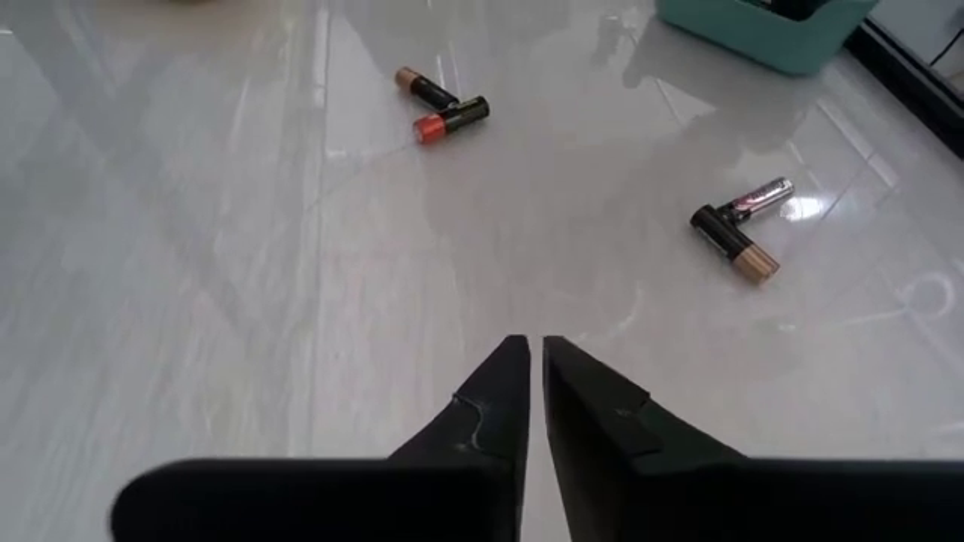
What move, in cm along the camera axes (x right, y up, z backward), would bring the gripper's fingertips exactly to the brown-tipped battery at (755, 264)? Answer: 12.3, 2.3, -13.2
